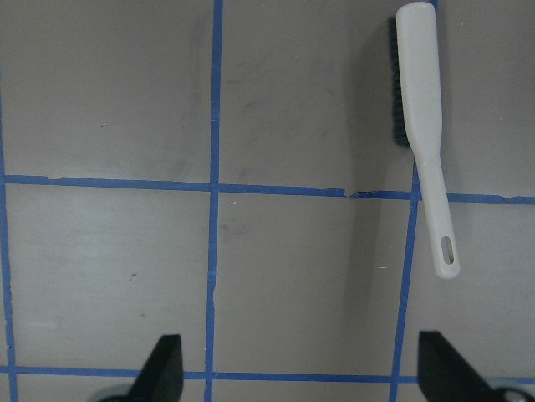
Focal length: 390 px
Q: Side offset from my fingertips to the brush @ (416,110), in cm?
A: 14 centimeters right, more or less.
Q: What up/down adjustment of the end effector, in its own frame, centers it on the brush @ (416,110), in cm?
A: Shift 13 centimeters up.
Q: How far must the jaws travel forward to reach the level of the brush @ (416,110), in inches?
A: Approx. 10 inches.
